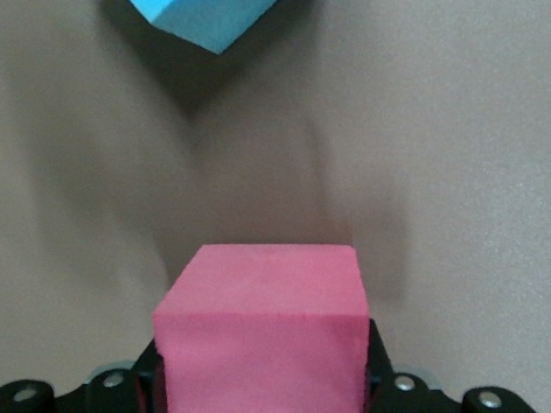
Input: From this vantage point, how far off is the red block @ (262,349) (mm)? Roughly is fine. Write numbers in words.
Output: One hundred twenty-three millimetres.
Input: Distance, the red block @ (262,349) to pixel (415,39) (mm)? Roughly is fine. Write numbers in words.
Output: One hundred sixteen millimetres.
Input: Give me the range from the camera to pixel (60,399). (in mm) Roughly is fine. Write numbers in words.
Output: One hundred nineteen millimetres.
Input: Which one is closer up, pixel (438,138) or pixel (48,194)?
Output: Pixel (438,138).
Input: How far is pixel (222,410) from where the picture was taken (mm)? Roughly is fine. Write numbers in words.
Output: One hundred twenty-eight millimetres.
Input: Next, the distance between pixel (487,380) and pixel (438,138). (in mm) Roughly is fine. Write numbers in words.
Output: Ninety-seven millimetres.
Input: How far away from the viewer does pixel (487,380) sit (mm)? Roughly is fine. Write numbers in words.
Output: One hundred seventy-four millimetres.
